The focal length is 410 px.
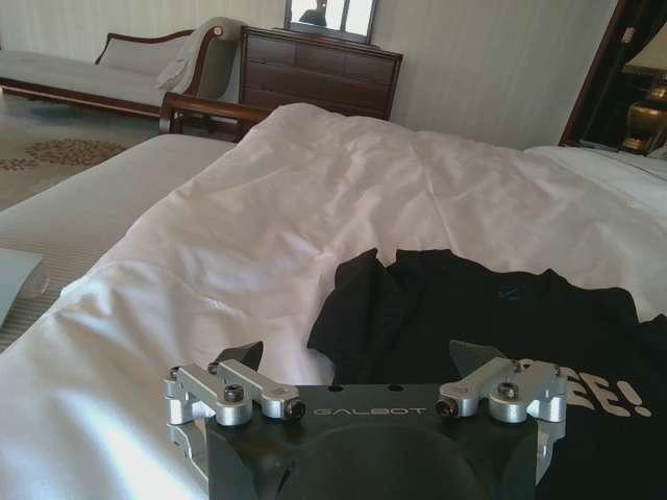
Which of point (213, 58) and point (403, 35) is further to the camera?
point (403, 35)

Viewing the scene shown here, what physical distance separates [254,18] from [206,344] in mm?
3482

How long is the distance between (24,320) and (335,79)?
2767 millimetres

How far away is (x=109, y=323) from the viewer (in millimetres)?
356

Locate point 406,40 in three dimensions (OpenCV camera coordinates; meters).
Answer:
(0.575, -1.714, 3.256)

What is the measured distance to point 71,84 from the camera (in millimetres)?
2833

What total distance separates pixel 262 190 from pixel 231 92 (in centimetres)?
296.3

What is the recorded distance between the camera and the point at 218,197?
2.117ft

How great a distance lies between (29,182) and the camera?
2075mm

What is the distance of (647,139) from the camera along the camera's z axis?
2.278m

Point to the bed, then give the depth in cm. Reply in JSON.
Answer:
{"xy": [344, 199], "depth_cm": 78.6}

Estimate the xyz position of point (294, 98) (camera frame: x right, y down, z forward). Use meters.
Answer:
(-0.299, -1.160, 3.035)

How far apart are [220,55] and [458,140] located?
6.729 feet

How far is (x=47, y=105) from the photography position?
131.72 inches

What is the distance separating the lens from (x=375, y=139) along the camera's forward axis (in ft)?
4.181

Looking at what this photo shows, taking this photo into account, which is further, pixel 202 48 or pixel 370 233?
pixel 202 48

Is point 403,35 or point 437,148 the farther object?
point 403,35

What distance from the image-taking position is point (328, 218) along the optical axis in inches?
28.00
